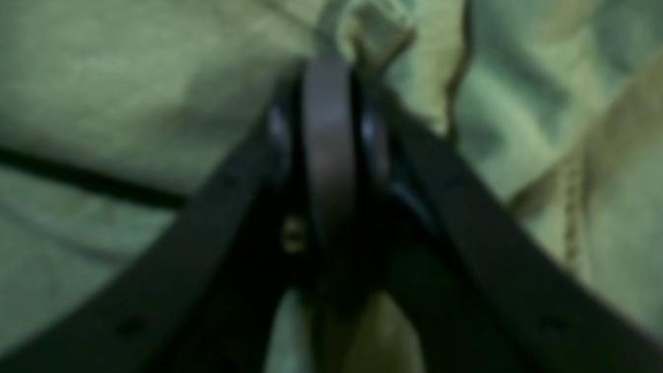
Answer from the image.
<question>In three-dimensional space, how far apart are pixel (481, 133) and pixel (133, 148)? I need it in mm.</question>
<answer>The real-world distance between pixel (481, 133) and pixel (133, 148) is approximately 73 mm.</answer>
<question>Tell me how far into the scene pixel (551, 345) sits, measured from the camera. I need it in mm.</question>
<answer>The distance from the camera to pixel (551, 345) is 56 mm.</answer>
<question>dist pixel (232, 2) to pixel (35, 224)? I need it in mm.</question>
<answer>Measured point to point, pixel (232, 2) and pixel (35, 224) are 68 mm apart.</answer>
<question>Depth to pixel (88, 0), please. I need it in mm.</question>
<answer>Measured from the camera, pixel (88, 0) is 105 mm away.</answer>
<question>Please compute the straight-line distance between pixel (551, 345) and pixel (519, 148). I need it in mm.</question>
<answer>The distance of pixel (551, 345) from pixel (519, 148) is about 60 mm.</answer>
